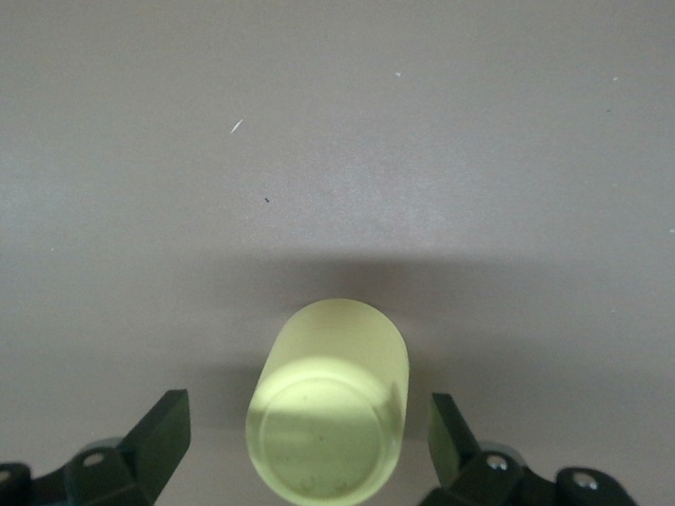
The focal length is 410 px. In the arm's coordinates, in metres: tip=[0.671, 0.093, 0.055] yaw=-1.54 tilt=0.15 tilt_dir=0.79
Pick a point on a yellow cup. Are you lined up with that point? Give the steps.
Yellow cup: pixel (327, 410)
Spot straight below the gripper: (313, 403)
Gap right in the picture: about 0.008 m
Gap up in the picture: about 0.007 m
Picture right, in the arm's axes = (cos(yaw), sin(yaw)) = (cos(-1.54), sin(-1.54)) = (0.031, -1.000)
Picture up, in the arm's axes = (-sin(yaw), cos(yaw)) = (1.000, 0.031)
Move = gap right * picture right + gap up * picture up = 0.008 * (0.031, -1.000) + 0.007 * (1.000, 0.031) = (0.007, -0.008) m
Goal = tip + move = (0.671, 0.093) + (0.007, -0.008) = (0.678, 0.085) m
Length of the move = sqrt(0.007^2 + (-0.008)^2) = 0.011 m
Lined up (within 0.02 m)? 0.011 < 0.02, so yes
